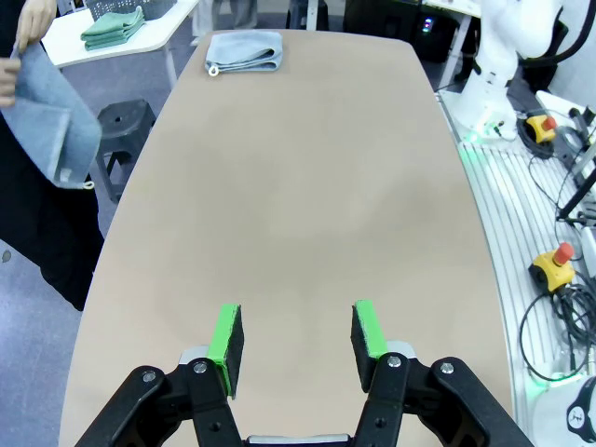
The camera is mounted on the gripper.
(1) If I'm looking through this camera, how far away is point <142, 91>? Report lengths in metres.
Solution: 2.150 m
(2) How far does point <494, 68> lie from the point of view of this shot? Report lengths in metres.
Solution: 0.675 m
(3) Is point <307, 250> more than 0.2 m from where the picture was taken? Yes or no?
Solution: Yes
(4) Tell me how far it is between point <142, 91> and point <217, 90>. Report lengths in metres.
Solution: 1.895 m
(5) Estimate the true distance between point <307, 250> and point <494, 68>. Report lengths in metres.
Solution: 0.678 m
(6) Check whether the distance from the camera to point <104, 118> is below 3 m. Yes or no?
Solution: Yes
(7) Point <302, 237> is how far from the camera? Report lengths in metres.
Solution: 0.480 m
